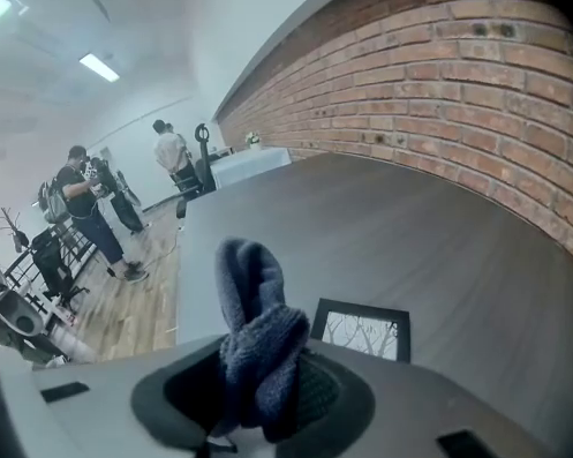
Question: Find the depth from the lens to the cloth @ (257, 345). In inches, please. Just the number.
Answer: 2.8

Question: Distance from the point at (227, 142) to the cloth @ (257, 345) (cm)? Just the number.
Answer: 395.5

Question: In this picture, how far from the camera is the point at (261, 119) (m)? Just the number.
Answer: 1.566

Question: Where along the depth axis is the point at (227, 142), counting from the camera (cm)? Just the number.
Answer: 334.7

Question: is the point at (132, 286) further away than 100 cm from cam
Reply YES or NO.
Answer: YES.

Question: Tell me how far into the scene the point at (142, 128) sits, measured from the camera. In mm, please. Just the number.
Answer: 2810

